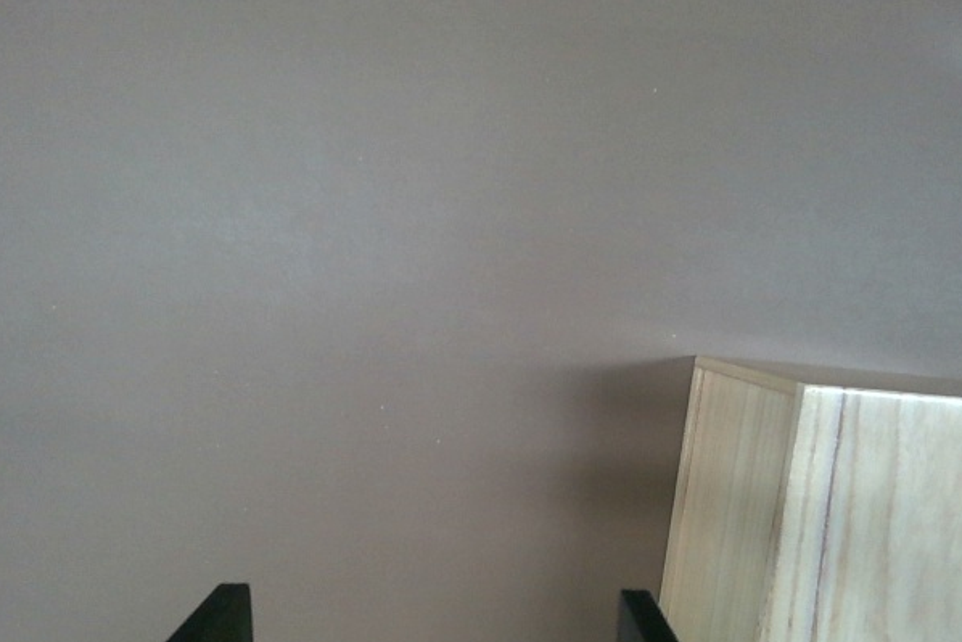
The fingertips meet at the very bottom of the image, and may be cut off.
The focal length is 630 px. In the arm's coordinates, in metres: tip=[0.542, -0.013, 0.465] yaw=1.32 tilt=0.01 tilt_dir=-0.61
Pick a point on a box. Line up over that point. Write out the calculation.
Box: at (832, 544)
Where the gripper would land: (467, 404)
Offset right in the picture ~ 0.256 m
Offset up in the picture ~ -0.078 m
Picture right, in the arm's axes = (cos(yaw), sin(yaw)) = (cos(1.32), sin(1.32)) = (0.248, 0.969)
Picture up, in the arm's axes = (-sin(yaw), cos(yaw)) = (-0.969, 0.248)
Move = offset right * picture right + offset up * picture up = 0.256 * (0.248, 0.969) + (-0.078) * (-0.969, 0.248) = (0.139, 0.229) m
New position = tip + move = (0.542, -0.013) + (0.139, 0.229) = (0.681, 0.216) m
Length of the move = sqrt(0.139**2 + 0.229**2) = 0.268 m
Lined up before the move (within 0.02 m)? 0.268 >= 0.02, so no
